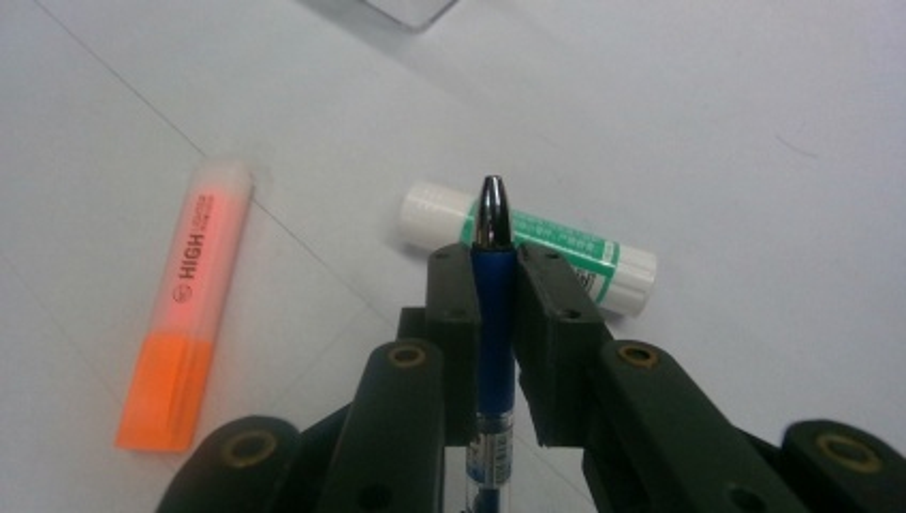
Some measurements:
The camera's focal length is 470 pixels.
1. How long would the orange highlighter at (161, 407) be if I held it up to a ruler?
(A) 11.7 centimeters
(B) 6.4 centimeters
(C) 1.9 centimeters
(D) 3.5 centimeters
A
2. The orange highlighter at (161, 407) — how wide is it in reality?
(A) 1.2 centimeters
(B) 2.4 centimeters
B
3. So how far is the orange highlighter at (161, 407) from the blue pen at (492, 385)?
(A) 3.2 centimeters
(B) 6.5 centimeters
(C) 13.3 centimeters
C
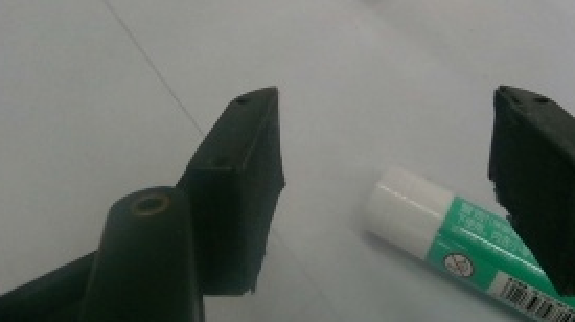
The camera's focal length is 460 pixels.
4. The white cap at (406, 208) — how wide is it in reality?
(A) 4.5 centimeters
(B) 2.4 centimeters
B
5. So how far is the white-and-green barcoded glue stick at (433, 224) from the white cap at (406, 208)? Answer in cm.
1.0 centimeters
